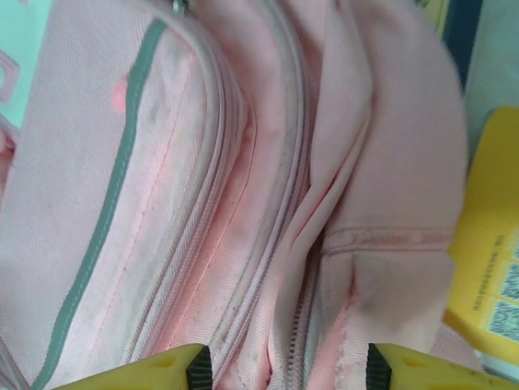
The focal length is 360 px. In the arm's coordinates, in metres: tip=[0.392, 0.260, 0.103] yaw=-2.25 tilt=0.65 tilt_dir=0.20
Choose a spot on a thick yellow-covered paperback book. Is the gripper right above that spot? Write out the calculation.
Thick yellow-covered paperback book: at (514, 304)
Spot straight below the gripper: (341, 323)
Offset right in the picture ≈ 0.052 m
Offset up in the picture ≈ 0.004 m
Picture right, in the arm's axes = (cos(yaw), sin(yaw)) = (cos(-2.25), sin(-2.25)) = (-0.628, -0.778)
Picture up, in the arm's axes = (-sin(yaw), cos(yaw)) = (0.778, -0.628)
Move = offset right * picture right + offset up * picture up = 0.052 * (-0.628, -0.778) + 0.004 * (0.778, -0.628) = (-0.030, -0.043) m
Target = tip + move = (0.392, 0.260) + (-0.030, -0.043) = (0.362, 0.217) m
Length of the move = sqrt((-0.030)^2 + (-0.043)^2) = 0.052 m
Lined up (within 0.02 m)? 0.052 >= 0.02, so no
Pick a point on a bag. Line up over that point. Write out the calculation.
Bag: at (233, 177)
Spot straight below the gripper: (341, 323)
Offset right in the picture ≈ -0.051 m
Offset up in the picture ≈ 0.053 m
Picture right, in the arm's axes = (cos(yaw), sin(yaw)) = (cos(-2.25), sin(-2.25)) = (-0.628, -0.778)
Picture up, in the arm's axes = (-sin(yaw), cos(yaw)) = (0.778, -0.628)
Move = offset right * picture right + offset up * picture up = -0.051 * (-0.628, -0.778) + 0.053 * (0.778, -0.628) = (0.073, 0.006) m
Target = tip + move = (0.392, 0.260) + (0.073, 0.006) = (0.465, 0.266) m
Length of the move = sqrt(0.073^2 + 0.006^2) = 0.073 m
Already lined up (within 0.02 m)? 0.073 >= 0.02, so no
